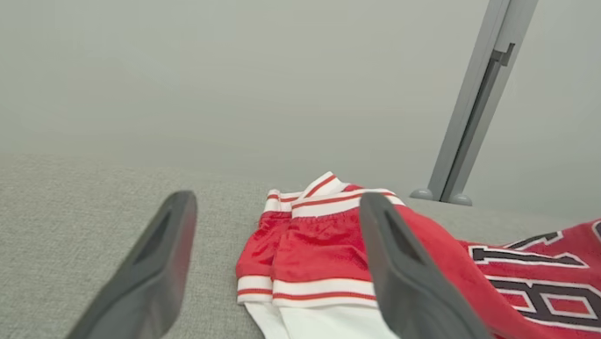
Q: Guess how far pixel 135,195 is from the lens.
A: 37.7 centimeters.
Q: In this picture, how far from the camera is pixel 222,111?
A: 70.8 centimeters.
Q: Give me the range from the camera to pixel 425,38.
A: 64.9 centimeters.
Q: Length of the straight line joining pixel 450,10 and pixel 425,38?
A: 5.1 centimeters.
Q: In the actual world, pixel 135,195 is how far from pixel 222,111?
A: 35.3 centimeters.
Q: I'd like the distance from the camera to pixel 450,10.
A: 63.1 centimeters.
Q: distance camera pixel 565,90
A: 67.9 centimeters.
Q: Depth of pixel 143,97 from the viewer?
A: 70.1 centimeters.
